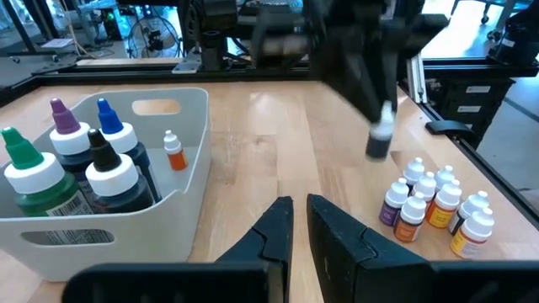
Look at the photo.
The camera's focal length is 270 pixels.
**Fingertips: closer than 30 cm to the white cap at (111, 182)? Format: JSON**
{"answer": true}

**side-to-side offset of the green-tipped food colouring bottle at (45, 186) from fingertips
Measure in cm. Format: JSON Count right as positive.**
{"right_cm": -15.8}

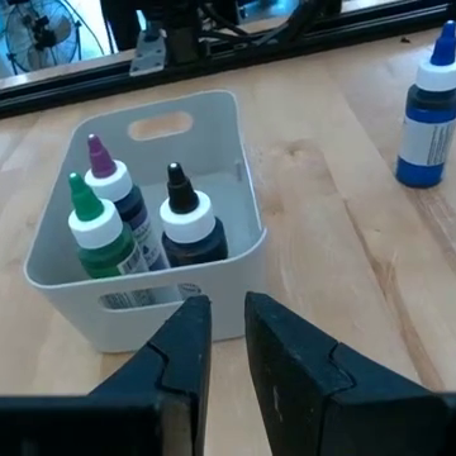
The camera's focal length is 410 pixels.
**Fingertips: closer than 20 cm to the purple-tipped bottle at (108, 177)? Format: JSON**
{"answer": true}

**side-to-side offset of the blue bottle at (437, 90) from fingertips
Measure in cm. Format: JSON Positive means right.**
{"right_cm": 15.6}

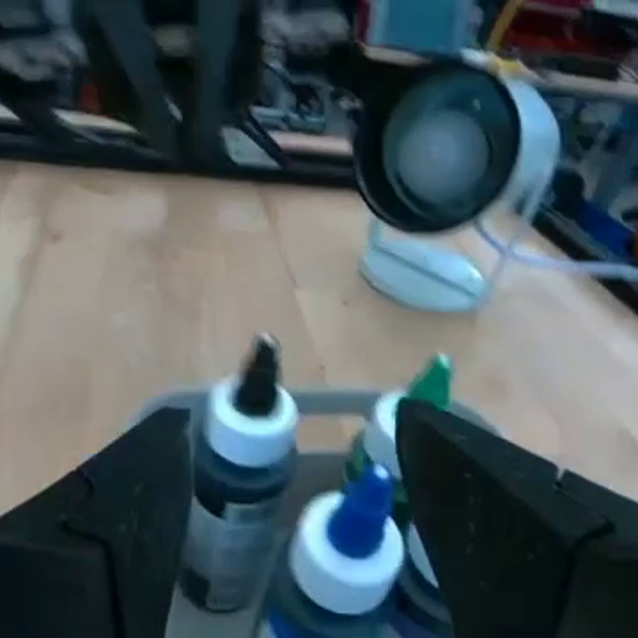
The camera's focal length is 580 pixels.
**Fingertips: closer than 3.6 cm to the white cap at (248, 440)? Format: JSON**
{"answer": false}

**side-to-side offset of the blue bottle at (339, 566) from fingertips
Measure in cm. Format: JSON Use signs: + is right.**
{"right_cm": 1.4}

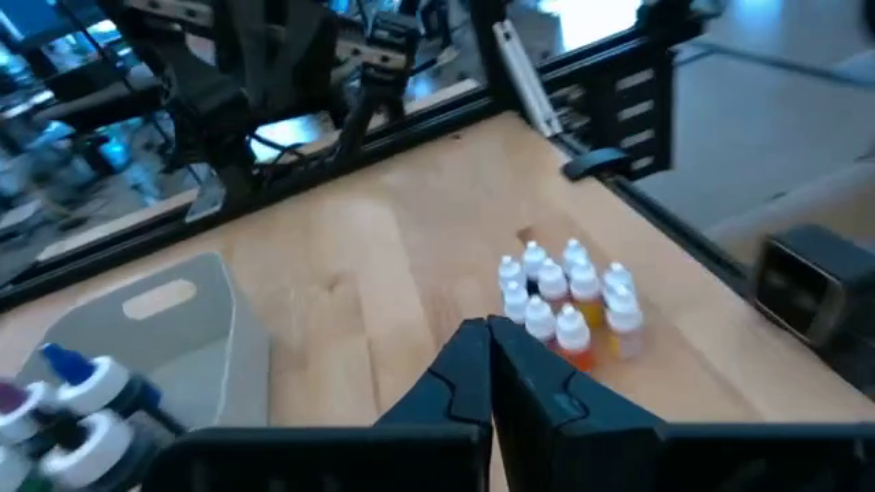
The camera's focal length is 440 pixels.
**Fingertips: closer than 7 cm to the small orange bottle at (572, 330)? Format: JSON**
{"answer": false}

